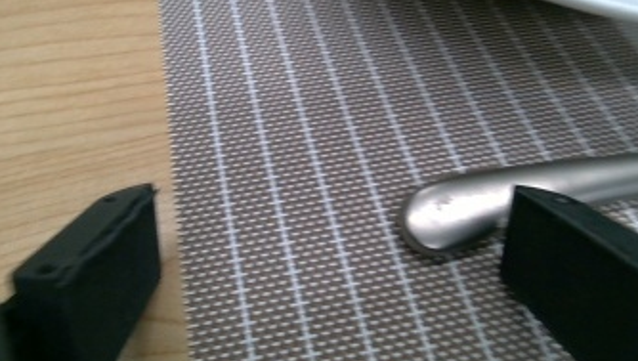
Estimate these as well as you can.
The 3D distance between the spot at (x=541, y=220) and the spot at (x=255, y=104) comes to 8 cm.
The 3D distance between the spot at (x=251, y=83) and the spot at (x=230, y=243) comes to 5 cm.
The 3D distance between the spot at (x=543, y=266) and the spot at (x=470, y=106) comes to 6 cm.
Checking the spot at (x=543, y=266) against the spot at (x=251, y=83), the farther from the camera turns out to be the spot at (x=251, y=83).
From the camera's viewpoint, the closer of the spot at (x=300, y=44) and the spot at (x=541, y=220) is the spot at (x=541, y=220).
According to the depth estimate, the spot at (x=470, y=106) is 13 cm from the camera.
